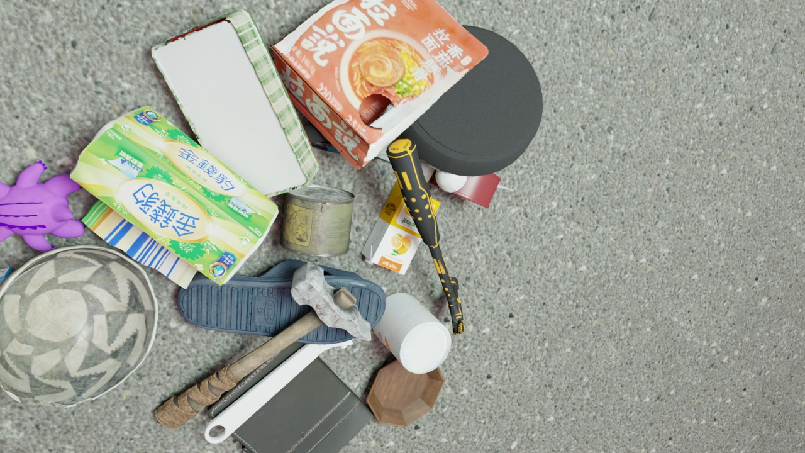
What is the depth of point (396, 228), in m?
0.801
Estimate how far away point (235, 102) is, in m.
0.637
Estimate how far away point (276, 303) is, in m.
0.724
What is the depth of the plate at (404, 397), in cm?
91.4
